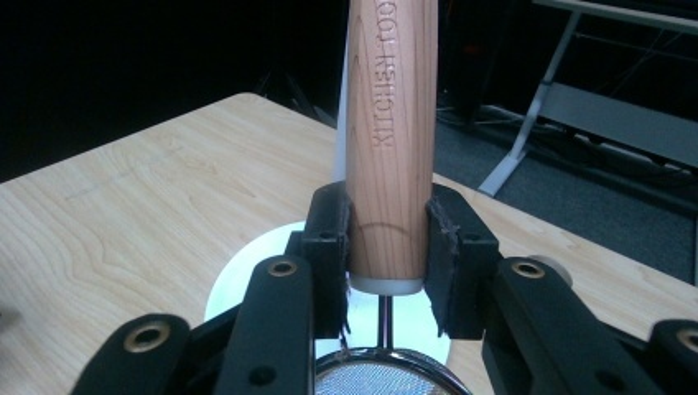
[INFO] handle in view: Yes.
